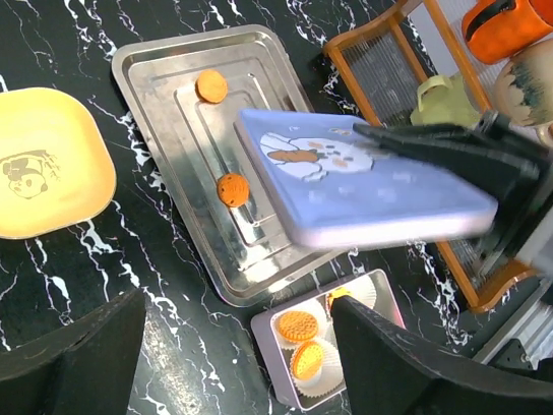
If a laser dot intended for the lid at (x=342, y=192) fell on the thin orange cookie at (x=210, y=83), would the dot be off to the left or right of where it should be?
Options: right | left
left
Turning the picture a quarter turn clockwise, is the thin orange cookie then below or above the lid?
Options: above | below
above
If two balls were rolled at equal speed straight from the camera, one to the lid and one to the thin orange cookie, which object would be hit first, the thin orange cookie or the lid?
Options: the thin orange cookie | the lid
the lid
